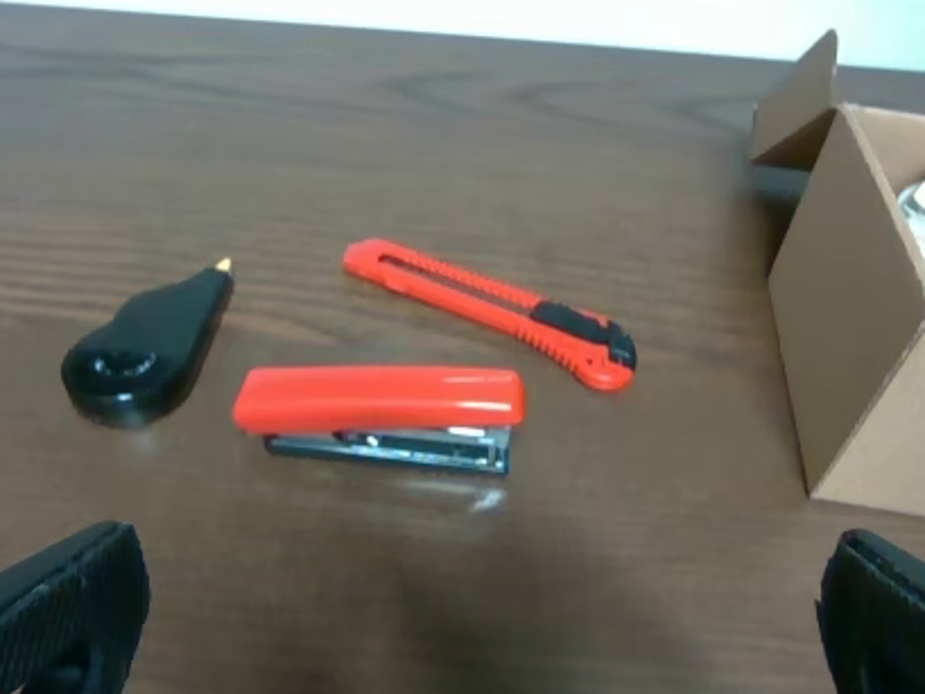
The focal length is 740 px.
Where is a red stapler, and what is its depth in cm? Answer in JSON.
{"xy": [417, 417], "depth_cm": 25.5}
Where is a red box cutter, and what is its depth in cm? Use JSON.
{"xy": [577, 337], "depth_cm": 32.0}
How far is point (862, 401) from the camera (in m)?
0.246
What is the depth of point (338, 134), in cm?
45.6
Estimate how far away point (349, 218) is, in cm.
39.2
